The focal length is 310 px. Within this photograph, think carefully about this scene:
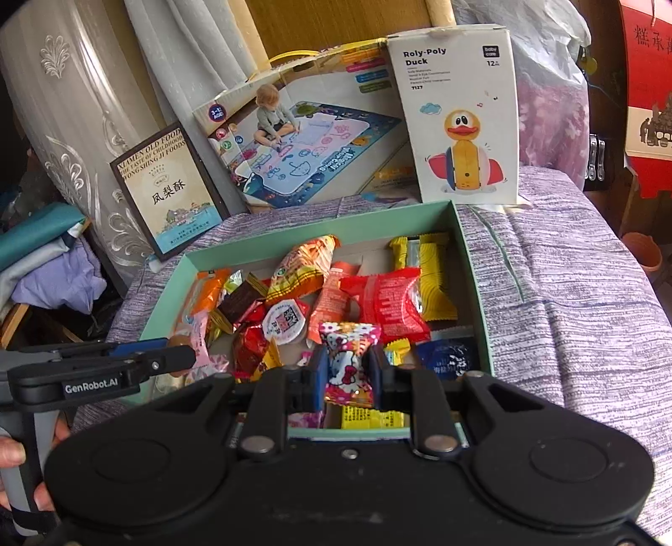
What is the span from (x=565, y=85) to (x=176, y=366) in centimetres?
61.5

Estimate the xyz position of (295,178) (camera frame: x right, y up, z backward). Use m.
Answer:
(-0.084, 0.160, -0.486)

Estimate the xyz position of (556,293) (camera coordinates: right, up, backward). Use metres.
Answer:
(0.213, -0.017, -0.267)

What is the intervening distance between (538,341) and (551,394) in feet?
0.171

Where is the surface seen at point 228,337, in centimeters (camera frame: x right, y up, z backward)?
(-14.2, -7.3, -35.0)

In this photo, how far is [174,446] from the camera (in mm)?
49

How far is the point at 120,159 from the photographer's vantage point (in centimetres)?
43.3

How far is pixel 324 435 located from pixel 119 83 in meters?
0.673

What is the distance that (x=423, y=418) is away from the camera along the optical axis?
6.5 centimetres

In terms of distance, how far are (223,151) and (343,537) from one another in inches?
20.49

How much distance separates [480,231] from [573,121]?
30.5 cm

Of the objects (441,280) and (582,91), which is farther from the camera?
(582,91)

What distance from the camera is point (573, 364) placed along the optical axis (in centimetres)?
20.8

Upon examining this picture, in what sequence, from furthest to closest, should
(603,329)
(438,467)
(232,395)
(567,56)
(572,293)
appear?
(567,56) > (572,293) > (603,329) > (232,395) > (438,467)

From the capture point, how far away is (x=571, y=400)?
0.628 feet

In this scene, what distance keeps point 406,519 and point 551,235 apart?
0.383m

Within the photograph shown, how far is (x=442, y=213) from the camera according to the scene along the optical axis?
336 millimetres

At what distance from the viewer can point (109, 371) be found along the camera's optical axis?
0.129 metres

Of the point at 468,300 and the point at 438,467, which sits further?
the point at 468,300

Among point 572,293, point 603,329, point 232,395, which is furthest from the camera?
point 572,293

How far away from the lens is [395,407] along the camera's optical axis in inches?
3.77

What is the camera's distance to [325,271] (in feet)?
1.132
